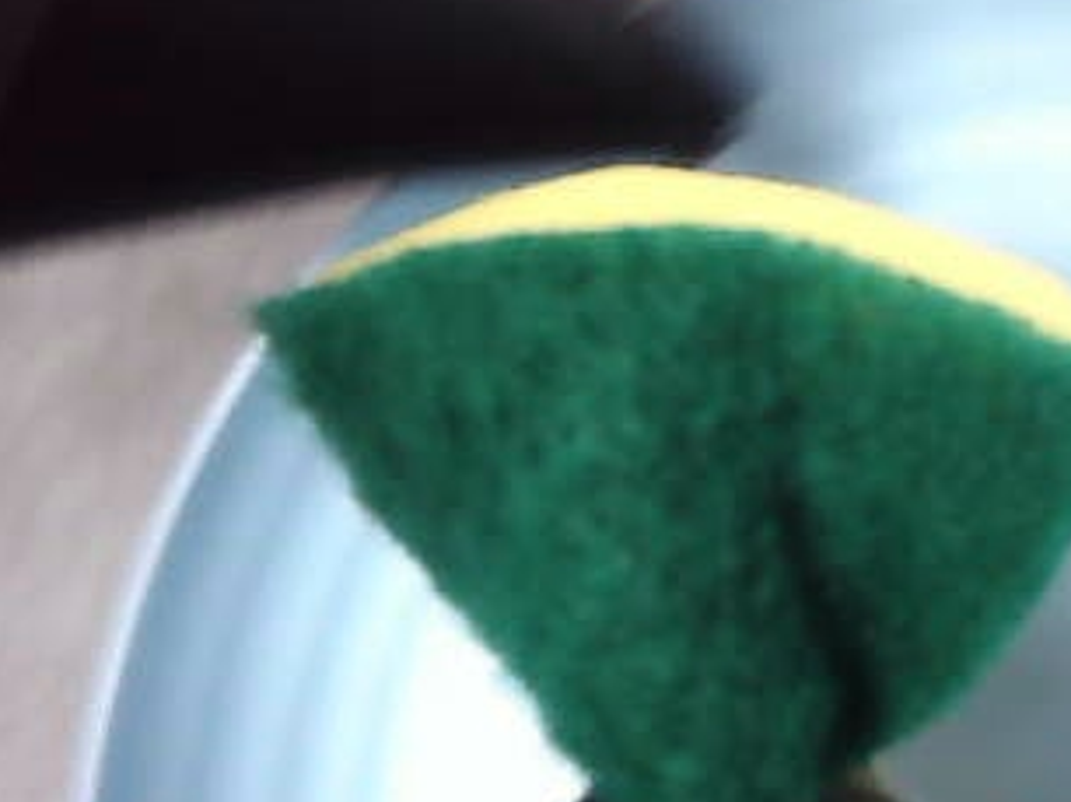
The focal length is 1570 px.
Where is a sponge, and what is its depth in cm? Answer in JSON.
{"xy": [743, 453], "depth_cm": 10.0}
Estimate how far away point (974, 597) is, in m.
0.11
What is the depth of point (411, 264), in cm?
9.9
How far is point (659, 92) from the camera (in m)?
0.19
